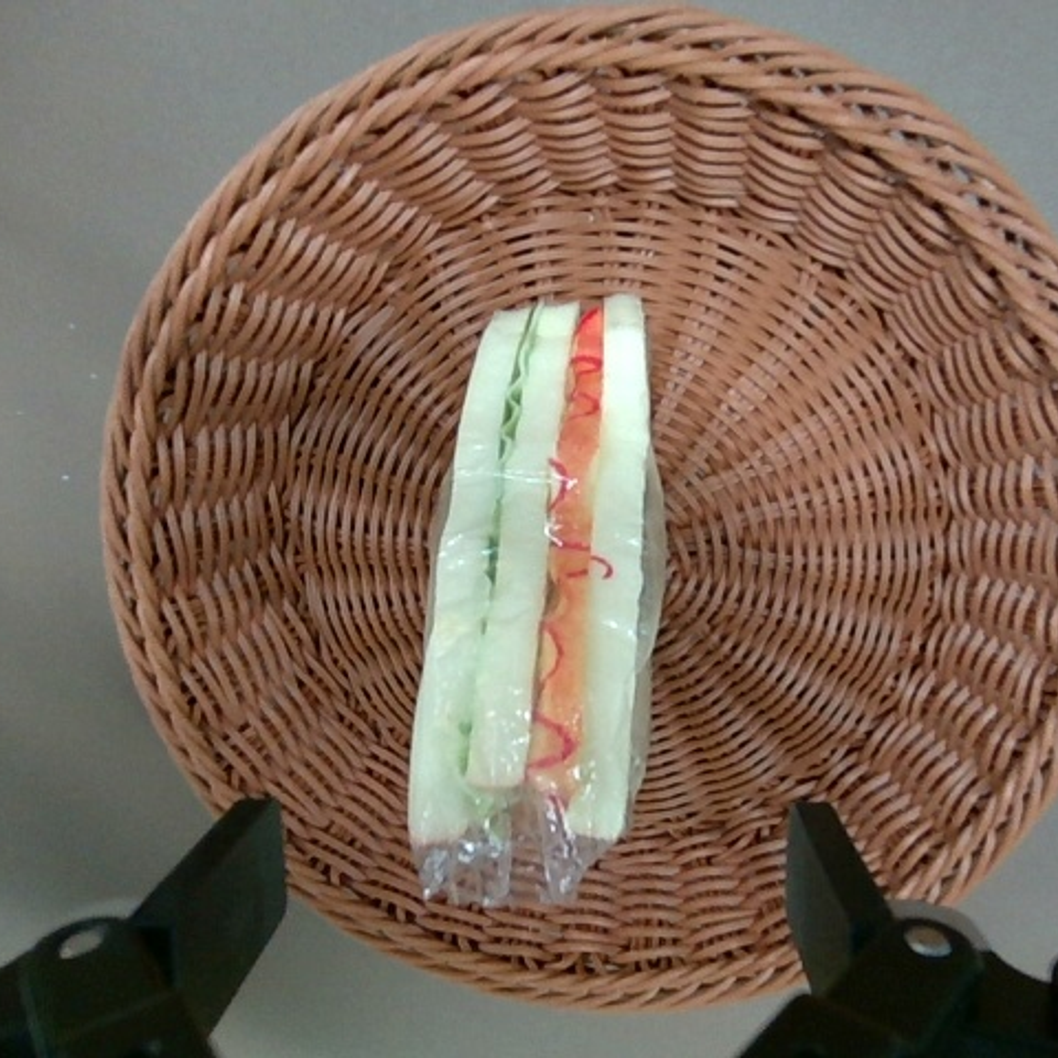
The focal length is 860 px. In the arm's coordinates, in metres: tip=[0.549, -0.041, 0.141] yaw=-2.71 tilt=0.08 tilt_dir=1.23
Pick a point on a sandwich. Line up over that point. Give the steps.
Sandwich: at (541, 578)
Spot straight below the gripper: (552, 771)
Error right in the picture ≈ -0.004 m
Error up in the picture ≈ 0.035 m
Picture right, in the arm's axes = (cos(yaw), sin(yaw)) = (cos(-2.71), sin(-2.71)) = (-0.908, -0.418)
Picture up, in the arm's axes = (-sin(yaw), cos(yaw)) = (0.418, -0.908)
Move = error right × picture right + error up × picture up = -0.004 × (-0.908, -0.418) + 0.035 × (0.418, -0.908) = (0.018, -0.030) m
Goal = tip + move = (0.549, -0.041) + (0.018, -0.030) = (0.567, -0.071) m
Length of the move = √(0.018² + (-0.030)²) = 0.035 m
Lined up already (within 0.02 m)? 0.035 ≥ 0.02, so no
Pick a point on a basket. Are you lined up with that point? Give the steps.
Basket: at (887, 552)
Spot straight below the gripper: (552, 771)
Error right in the picture ≈ 0.097 m
Error up in the picture ≈ 0.021 m
Picture right, in the arm's axes = (cos(yaw), sin(yaw)) = (cos(-2.71), sin(-2.71)) = (-0.908, -0.418)
Picture up, in the arm's axes = (-sin(yaw), cos(yaw)) = (0.418, -0.908)
Move = error right × picture right + error up × picture up = 0.097 × (-0.908, -0.418) + 0.021 × (0.418, -0.908) = (-0.079, -0.060) m
Goal = tip + move = (0.549, -0.041) + (-0.079, -0.060) = (0.470, -0.101) m
Length of the move = √((-0.079)² + (-0.060)²) = 0.099 m
Lined up (within 0.02 m)? 0.099 ≥ 0.02, so no
